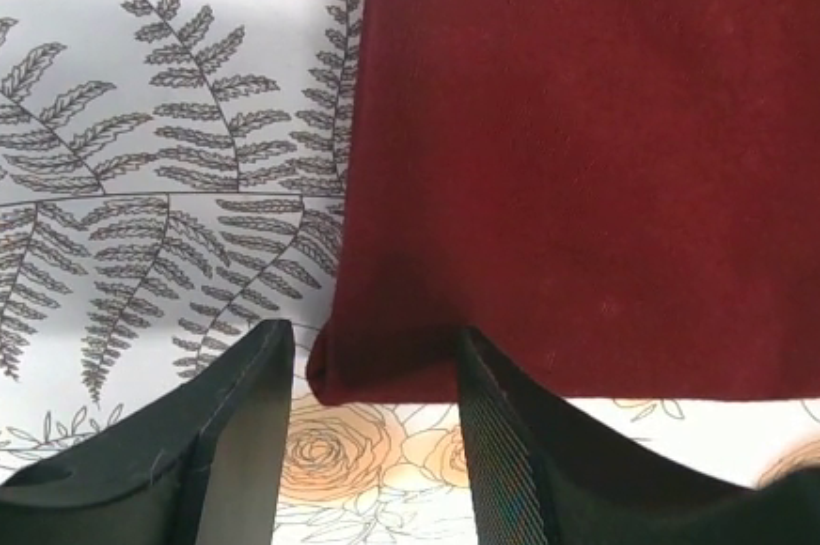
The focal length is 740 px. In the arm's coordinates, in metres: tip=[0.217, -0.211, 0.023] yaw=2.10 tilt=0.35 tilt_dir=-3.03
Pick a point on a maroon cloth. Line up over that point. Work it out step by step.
Maroon cloth: at (672, 143)
Spot straight below the gripper: (366, 335)
Offset right in the image ≈ 0.055 m
Offset up in the image ≈ 0.041 m
Image right, in the arm's axes = (cos(yaw), sin(yaw)) = (cos(2.10), sin(2.10)) = (-0.505, 0.863)
Image up, in the arm's axes = (-sin(yaw), cos(yaw)) = (-0.863, -0.505)
Move = offset right × image right + offset up × image up = 0.055 × (-0.505, 0.863) + 0.041 × (-0.863, -0.505) = (-0.063, 0.027) m
Goal = tip + move = (0.217, -0.211) + (-0.063, 0.027) = (0.154, -0.184) m
Distance to move = √((-0.063)² + 0.027²) = 0.069 m
Lined up before moving (within 0.02 m)? 0.069 ≥ 0.02, so no
